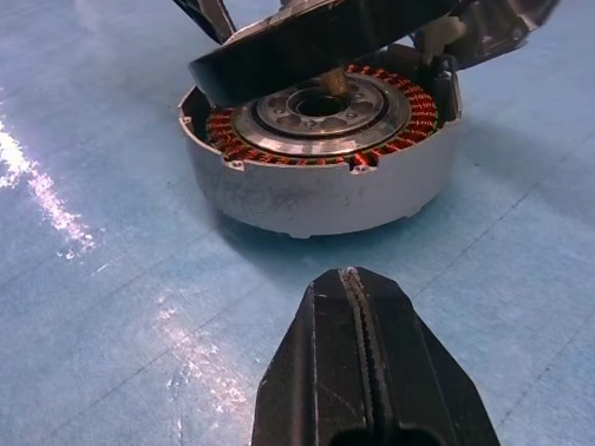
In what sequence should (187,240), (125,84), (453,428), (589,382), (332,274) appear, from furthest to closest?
(125,84), (187,240), (589,382), (332,274), (453,428)

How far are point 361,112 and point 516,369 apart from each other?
9.0cm

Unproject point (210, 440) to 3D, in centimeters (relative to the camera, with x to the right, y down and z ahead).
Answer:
(-2.1, 5.3, 11.3)

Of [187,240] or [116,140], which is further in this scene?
[116,140]

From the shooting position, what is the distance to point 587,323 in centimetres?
12.3

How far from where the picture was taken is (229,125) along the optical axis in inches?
6.30

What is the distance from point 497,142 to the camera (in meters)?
0.18

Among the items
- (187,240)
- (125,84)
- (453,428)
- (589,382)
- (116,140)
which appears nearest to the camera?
(453,428)

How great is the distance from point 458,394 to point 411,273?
0.259 feet

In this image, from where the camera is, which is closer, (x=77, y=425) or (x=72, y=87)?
(x=77, y=425)

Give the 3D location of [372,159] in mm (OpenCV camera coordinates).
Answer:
(21, -18, 136)

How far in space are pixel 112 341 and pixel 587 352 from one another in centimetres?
12.9

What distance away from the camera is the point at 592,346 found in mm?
119

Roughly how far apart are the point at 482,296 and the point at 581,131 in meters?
0.09

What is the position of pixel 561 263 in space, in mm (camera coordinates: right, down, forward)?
(77, 12, 138)

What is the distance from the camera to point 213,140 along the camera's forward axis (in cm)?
15.5

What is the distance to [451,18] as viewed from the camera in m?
0.15

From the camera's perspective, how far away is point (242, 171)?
131mm

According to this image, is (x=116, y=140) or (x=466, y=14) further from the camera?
(x=116, y=140)

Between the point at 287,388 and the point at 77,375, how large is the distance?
0.295 ft

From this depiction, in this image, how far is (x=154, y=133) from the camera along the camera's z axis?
224mm

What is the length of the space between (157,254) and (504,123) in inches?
5.71

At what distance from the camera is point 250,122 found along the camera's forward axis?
159 millimetres
